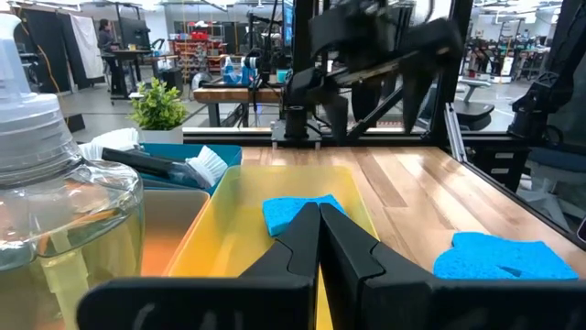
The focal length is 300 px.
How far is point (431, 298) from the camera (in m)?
0.037
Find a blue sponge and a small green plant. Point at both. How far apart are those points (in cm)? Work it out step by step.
Blue sponge: pixel (485, 257), depth ≈ 35.3 cm
Small green plant: pixel (159, 114), depth ≈ 69.9 cm
Gap across the image ≈ 59.8 cm
Depth gap = 69.9 - 35.3 = 34.6 cm
Straight-line distance = √(gap across the image² + depth gap²) = √(59.8² + 34.6²) = 69.1 cm
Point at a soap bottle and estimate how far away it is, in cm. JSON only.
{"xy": [71, 214], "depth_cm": 10.2}
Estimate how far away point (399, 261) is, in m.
0.065
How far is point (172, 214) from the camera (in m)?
0.421
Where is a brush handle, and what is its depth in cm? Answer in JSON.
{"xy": [156, 166], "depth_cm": 50.0}
